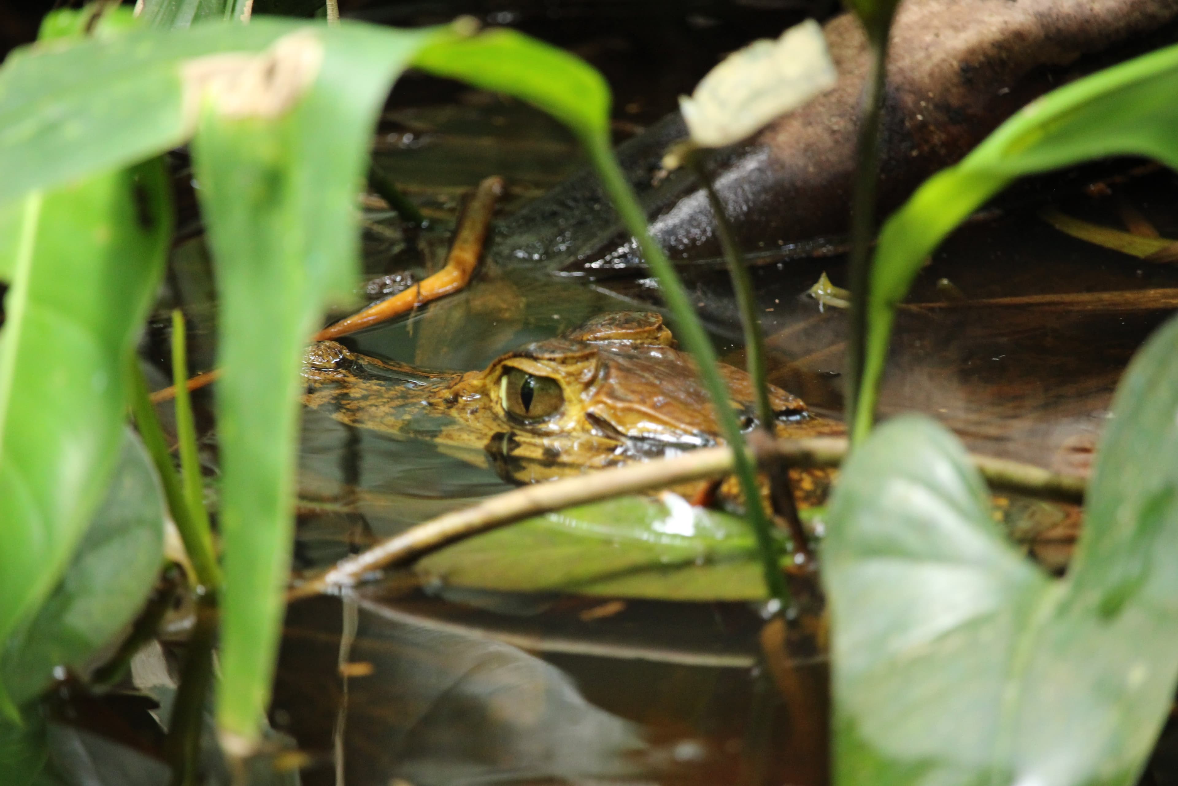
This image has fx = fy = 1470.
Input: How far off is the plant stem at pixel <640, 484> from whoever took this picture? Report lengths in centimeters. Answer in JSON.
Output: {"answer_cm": 31.4}
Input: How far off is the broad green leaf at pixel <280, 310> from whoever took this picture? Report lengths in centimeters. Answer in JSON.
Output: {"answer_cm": 24.3}
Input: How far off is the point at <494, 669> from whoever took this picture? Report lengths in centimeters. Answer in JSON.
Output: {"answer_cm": 33.0}
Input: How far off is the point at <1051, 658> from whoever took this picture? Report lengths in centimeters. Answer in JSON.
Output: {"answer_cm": 25.8}
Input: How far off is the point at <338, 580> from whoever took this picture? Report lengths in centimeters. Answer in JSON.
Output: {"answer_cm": 35.6}
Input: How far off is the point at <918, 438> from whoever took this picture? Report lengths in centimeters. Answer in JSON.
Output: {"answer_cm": 27.1}
